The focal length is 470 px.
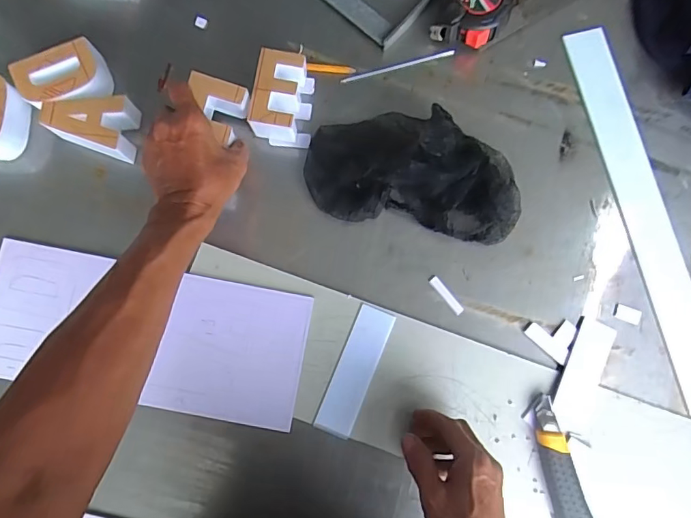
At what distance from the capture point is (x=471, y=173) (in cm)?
49.9

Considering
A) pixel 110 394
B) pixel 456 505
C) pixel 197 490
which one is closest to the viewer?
pixel 110 394

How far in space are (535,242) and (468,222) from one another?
82mm

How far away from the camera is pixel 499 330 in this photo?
0.510m

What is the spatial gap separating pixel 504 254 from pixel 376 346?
17.5 centimetres

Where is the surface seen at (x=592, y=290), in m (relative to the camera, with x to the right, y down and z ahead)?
(0.274, 0.034, 0.513)

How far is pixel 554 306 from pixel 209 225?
0.373 metres

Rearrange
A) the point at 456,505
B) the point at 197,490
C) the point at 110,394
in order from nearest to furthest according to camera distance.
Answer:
the point at 110,394 → the point at 456,505 → the point at 197,490

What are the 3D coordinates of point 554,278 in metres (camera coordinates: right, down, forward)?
(0.234, 0.022, 0.519)

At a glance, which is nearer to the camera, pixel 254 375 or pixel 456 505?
pixel 456 505

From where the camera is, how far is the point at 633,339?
1.662ft

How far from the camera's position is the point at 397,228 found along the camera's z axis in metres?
0.527

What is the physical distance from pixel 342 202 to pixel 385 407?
22.4cm

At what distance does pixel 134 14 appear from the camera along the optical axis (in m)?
0.578

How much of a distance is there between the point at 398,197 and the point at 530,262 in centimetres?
16.5

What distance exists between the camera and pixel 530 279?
51.9 centimetres

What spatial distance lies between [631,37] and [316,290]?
48.8 centimetres

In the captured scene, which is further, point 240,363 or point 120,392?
point 240,363

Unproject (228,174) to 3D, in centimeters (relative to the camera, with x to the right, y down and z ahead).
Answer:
(-11.1, -8.1, 44.9)

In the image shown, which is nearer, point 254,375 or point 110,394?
point 110,394

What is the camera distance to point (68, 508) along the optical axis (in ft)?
0.923

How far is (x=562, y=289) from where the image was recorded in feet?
1.696

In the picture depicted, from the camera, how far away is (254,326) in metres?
0.505
